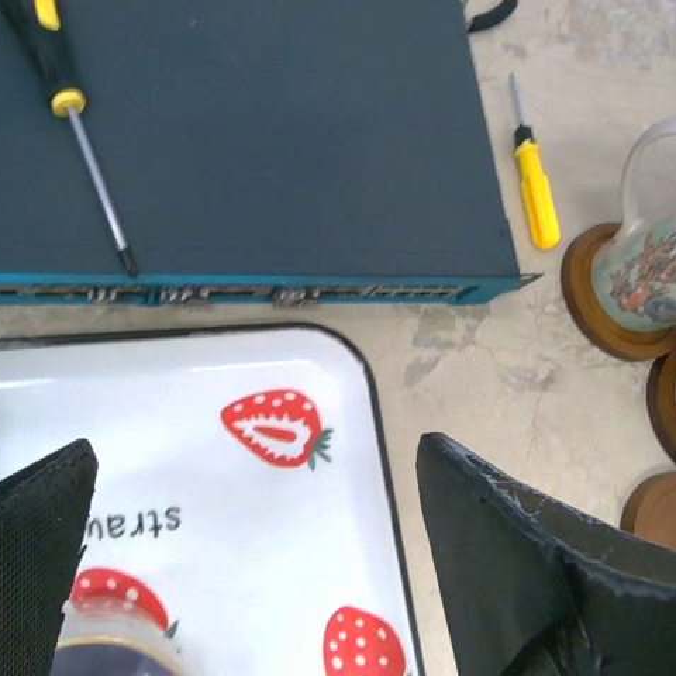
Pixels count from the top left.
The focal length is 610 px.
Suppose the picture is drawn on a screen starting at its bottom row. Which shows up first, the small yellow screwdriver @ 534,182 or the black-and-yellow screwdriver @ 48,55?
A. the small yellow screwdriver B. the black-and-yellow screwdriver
A.

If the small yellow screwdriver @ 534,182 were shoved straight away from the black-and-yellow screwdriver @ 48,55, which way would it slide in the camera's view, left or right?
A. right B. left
A.

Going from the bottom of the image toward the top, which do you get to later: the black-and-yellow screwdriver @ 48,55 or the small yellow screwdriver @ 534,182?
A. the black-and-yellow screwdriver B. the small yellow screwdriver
A.

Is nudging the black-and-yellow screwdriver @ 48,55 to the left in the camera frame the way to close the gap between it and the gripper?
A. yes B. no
B.

